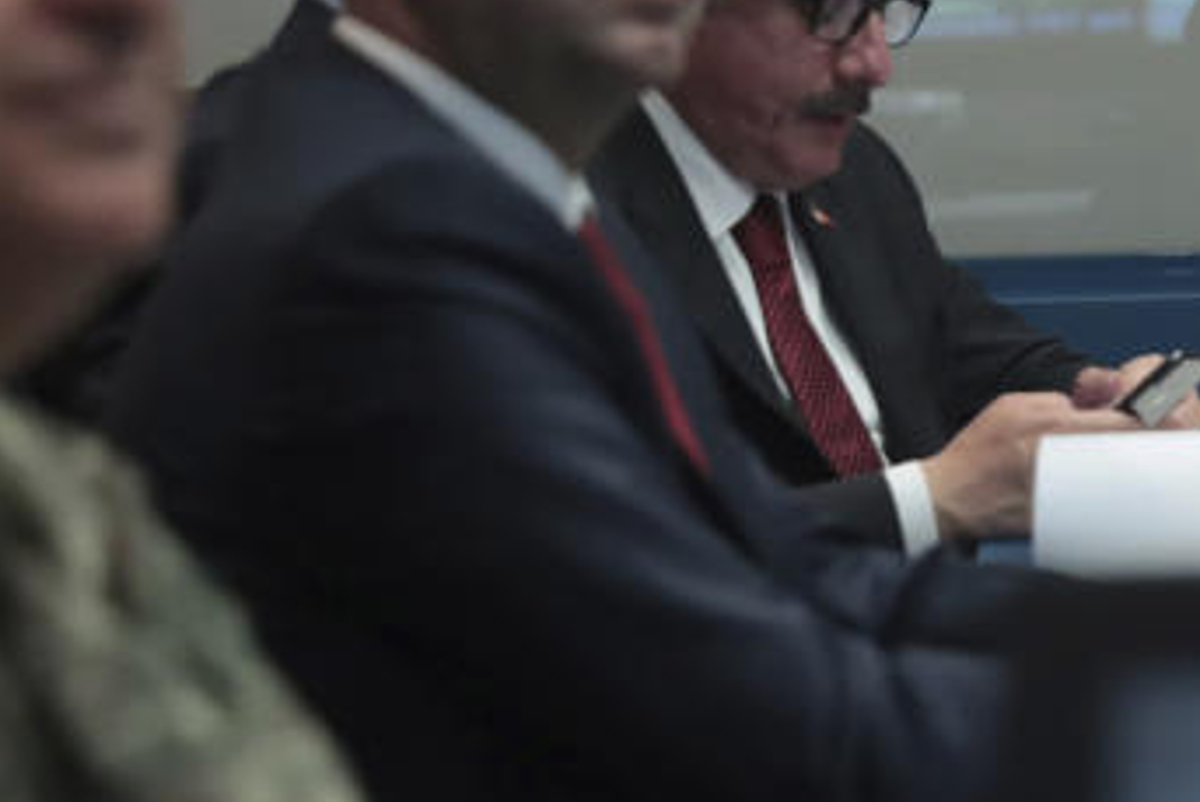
Ranking the man with dark mustache at pixel x=547, y=495 and the red patterned necktie at pixel x=802, y=348 by distance from the camera, which comes out farther?
=> the red patterned necktie
